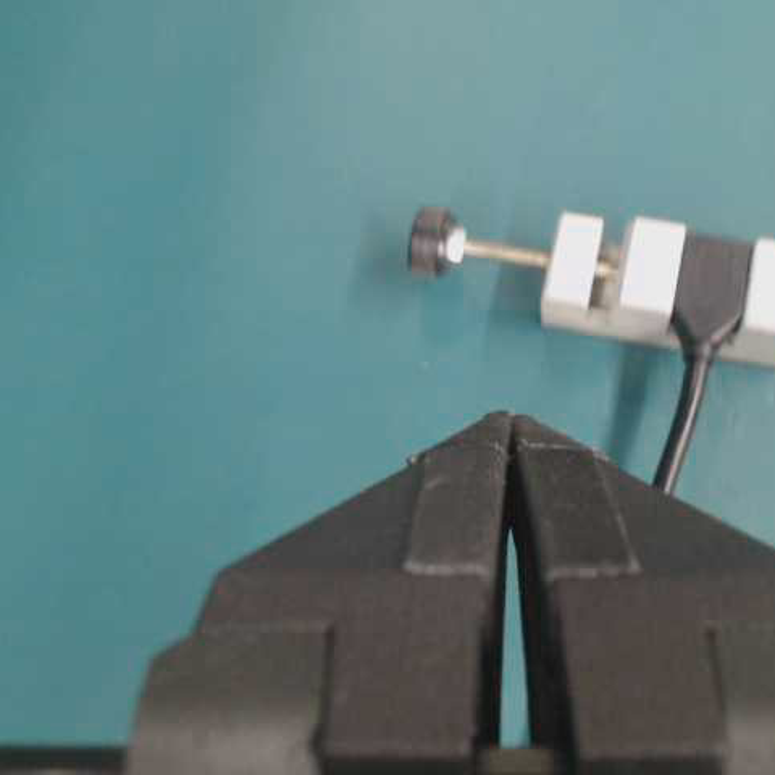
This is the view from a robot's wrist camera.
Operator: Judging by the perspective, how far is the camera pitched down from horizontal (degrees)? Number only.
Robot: 69
